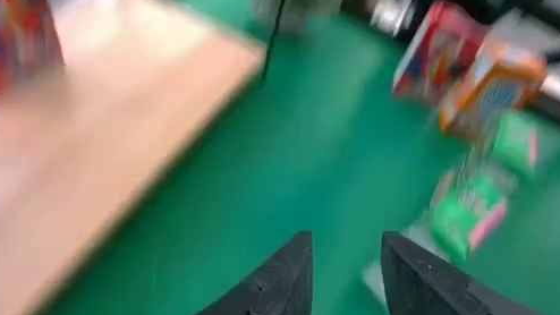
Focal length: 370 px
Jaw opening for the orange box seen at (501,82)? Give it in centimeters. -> 7.5 cm
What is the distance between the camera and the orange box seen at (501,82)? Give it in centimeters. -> 45.2 cm
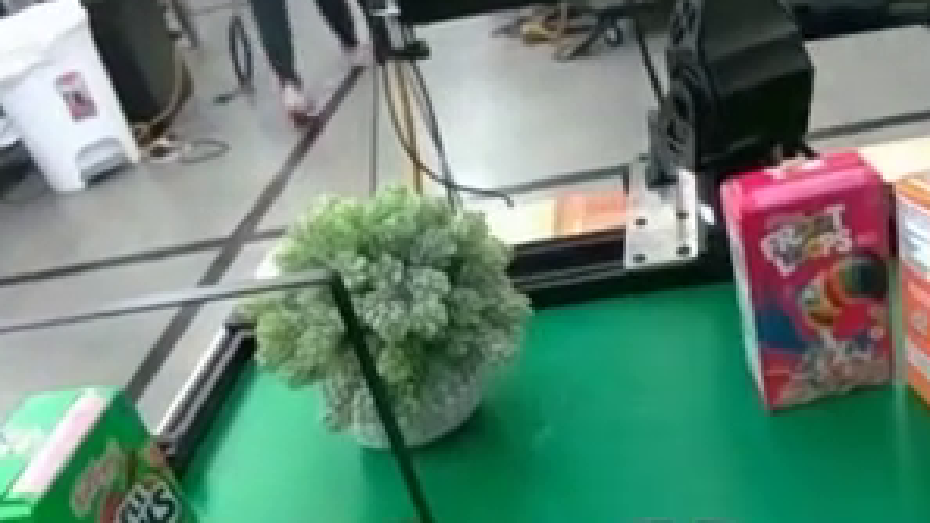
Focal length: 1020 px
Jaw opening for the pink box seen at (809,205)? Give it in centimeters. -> 7.8 cm
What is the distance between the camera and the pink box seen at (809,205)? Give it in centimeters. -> 48.7 cm
